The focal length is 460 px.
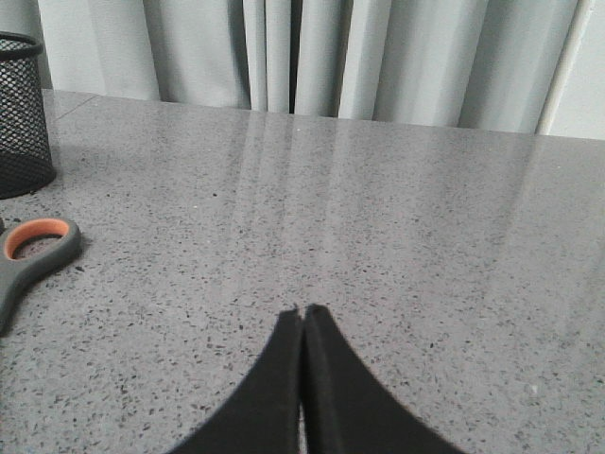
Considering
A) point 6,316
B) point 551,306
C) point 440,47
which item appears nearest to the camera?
point 6,316

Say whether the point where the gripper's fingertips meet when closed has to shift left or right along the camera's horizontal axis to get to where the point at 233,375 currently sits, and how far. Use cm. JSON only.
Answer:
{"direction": "left", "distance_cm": 3.2}

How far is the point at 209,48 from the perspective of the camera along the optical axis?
59.7 cm

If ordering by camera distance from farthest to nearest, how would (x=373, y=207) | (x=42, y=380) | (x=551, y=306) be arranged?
1. (x=373, y=207)
2. (x=551, y=306)
3. (x=42, y=380)

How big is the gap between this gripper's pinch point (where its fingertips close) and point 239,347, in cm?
10.7

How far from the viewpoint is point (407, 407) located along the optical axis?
194mm

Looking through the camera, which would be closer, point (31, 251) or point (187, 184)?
point (31, 251)

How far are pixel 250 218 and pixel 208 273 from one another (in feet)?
0.237

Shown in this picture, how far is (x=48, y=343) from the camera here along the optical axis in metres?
0.207

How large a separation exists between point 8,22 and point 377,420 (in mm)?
660

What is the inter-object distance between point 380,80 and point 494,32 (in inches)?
5.71

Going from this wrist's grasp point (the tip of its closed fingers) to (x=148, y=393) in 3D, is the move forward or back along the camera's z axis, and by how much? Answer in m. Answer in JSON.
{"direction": "forward", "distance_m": 0.071}

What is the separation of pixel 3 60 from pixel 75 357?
0.194 m

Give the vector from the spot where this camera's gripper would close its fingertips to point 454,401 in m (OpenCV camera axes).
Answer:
(0.063, 0.047, 0.082)

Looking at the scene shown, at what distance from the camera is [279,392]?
0.249 ft

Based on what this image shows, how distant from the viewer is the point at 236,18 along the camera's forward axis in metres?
0.582

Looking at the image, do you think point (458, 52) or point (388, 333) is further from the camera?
point (458, 52)

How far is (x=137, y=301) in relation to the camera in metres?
0.238

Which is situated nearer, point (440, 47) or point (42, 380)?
point (42, 380)

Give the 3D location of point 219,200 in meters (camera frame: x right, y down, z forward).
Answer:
(-0.065, -0.013, 0.350)

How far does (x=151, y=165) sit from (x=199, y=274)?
0.565 ft

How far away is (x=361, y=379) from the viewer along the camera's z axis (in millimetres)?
79

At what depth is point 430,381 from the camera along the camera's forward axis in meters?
0.208

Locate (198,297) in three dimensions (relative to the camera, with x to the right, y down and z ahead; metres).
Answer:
(-0.057, 0.042, 0.245)

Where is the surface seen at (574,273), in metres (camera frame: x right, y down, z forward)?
(0.173, 0.036, 0.301)

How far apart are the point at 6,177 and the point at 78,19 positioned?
0.998ft

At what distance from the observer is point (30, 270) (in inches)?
9.37
